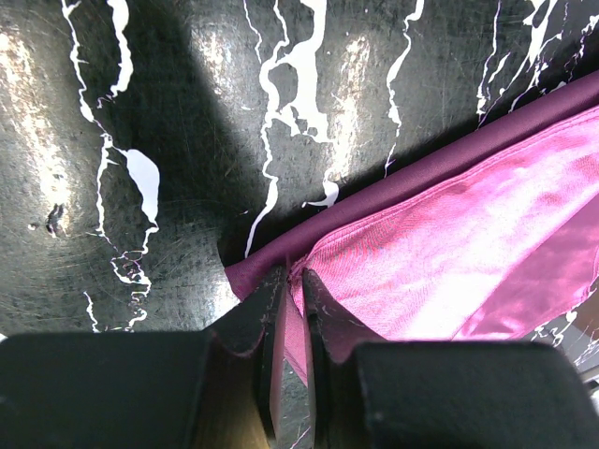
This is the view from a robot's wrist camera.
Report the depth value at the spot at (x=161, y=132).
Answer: approx. 4.3 inches
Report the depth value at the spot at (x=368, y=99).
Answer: approx. 5.1 inches
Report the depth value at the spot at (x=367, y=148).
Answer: approx. 5.6 inches
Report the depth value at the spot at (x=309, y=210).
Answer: approx. 5.8 inches
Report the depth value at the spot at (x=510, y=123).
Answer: approx. 6.1 inches
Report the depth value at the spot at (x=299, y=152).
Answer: approx. 5.2 inches
